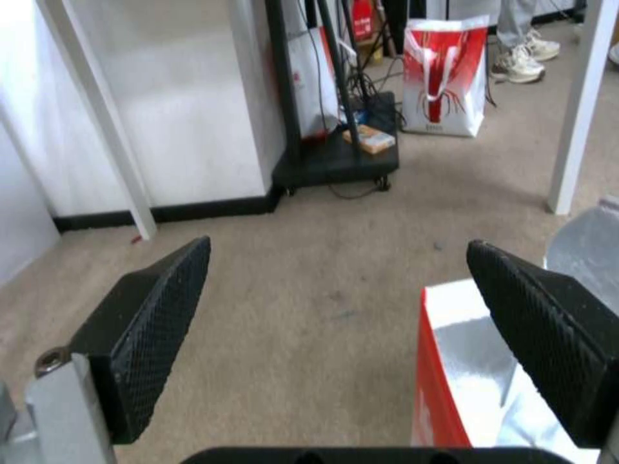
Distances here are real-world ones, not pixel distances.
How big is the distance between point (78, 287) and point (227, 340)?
0.584 metres

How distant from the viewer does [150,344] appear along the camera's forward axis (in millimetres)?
78

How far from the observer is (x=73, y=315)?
82.9cm

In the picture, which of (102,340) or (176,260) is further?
(176,260)

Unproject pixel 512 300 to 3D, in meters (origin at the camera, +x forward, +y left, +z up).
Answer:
(0.094, -0.061, -0.015)

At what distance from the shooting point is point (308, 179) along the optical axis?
100.4 cm

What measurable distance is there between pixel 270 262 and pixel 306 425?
1.265 ft

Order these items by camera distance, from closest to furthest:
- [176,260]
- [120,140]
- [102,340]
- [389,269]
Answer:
[102,340], [176,260], [389,269], [120,140]

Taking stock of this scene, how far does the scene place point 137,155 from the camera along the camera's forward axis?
101.7 centimetres

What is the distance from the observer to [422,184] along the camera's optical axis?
3.181 feet

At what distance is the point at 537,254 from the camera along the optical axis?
66.8cm

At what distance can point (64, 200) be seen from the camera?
3.832ft

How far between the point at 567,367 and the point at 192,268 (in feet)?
0.341

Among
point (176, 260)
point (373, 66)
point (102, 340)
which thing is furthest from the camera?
point (373, 66)

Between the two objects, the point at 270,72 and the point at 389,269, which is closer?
the point at 389,269

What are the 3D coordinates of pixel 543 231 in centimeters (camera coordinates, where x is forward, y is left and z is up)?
(72.5, -54.5, 0.8)

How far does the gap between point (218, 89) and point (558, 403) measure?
0.923 metres

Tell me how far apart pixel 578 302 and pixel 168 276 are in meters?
0.110

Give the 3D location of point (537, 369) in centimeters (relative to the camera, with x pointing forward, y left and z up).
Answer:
(8.5, -6.2, -2.8)

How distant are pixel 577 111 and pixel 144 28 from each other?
105.8cm

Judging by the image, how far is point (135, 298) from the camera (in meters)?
0.081

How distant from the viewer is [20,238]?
3.494ft

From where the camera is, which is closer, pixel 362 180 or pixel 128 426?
pixel 128 426
